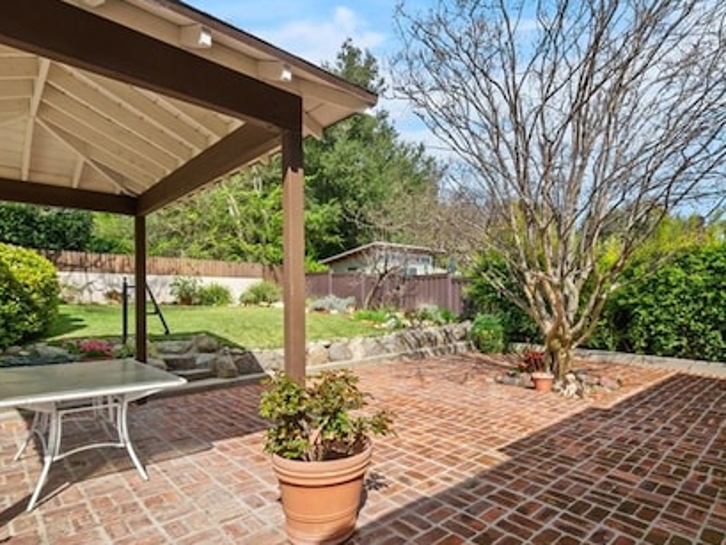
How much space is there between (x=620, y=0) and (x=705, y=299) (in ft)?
16.0

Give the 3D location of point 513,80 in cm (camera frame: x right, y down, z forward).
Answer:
(213, -265, 628)

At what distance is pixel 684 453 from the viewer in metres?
3.73

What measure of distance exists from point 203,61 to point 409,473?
3.22 m

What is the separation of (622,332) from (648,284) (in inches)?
43.7

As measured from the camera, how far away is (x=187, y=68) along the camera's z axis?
2888mm

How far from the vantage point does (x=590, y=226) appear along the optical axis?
6.18 metres

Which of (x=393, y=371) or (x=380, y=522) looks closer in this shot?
(x=380, y=522)

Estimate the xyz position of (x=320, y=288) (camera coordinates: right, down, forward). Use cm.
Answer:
(-134, 58, 1636)

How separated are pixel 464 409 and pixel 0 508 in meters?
4.22

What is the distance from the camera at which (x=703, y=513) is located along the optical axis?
8.92 feet

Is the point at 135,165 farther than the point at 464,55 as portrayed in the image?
No

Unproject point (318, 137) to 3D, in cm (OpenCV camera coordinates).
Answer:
(-34, -116, 413)

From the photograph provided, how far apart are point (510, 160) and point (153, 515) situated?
596 centimetres

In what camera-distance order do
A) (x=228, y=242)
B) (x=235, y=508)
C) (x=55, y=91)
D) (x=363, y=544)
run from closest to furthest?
(x=363, y=544)
(x=235, y=508)
(x=55, y=91)
(x=228, y=242)

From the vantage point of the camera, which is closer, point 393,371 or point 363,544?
point 363,544

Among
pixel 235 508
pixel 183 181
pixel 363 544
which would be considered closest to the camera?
pixel 363 544

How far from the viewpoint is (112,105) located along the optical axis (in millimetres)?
4226

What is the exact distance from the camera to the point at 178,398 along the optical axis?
6268 mm

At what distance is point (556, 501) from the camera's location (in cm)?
299

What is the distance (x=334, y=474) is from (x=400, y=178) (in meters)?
19.3

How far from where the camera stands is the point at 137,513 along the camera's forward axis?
3.16 m

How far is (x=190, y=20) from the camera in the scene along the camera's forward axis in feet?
8.70
